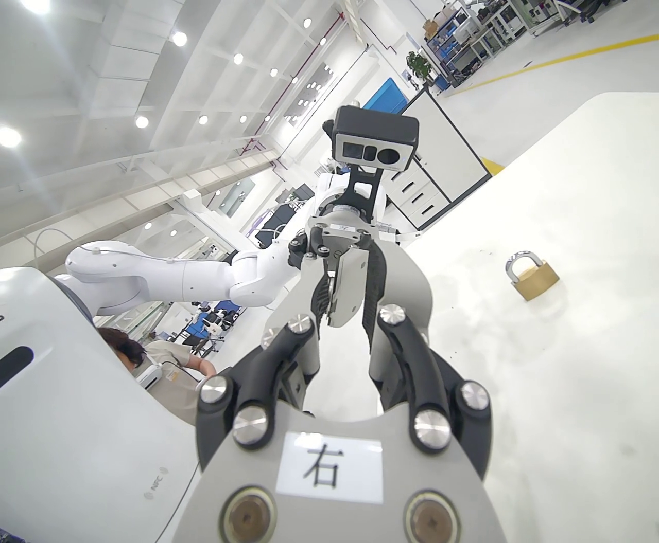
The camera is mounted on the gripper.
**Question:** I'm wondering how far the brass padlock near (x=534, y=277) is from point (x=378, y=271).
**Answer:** Approximately 26.7 centimeters

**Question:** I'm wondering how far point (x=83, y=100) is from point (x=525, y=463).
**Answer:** Approximately 443.5 centimeters

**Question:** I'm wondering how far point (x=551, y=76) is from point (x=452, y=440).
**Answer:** Approximately 400.9 centimeters

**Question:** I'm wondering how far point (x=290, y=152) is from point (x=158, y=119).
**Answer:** Approximately 308.8 centimeters

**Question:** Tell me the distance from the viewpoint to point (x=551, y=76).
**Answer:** Approximately 249.6 centimeters

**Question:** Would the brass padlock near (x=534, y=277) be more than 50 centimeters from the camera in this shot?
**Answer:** No

